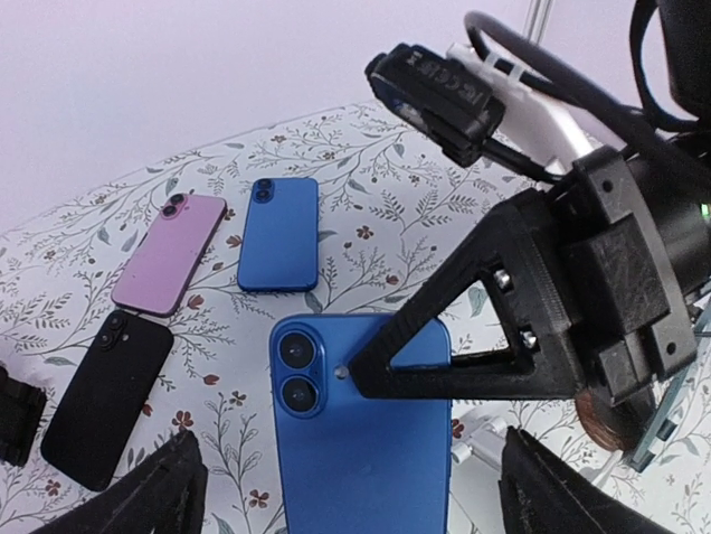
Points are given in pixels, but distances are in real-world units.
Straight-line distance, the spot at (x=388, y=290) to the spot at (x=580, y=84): twenty-five centimetres.
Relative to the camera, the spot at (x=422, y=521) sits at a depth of thirteen centimetres.
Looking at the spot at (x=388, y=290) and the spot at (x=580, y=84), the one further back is the spot at (x=388, y=290).
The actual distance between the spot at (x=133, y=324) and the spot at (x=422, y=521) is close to twenty-seven centimetres.
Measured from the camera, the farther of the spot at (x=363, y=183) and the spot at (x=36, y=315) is the spot at (x=363, y=183).
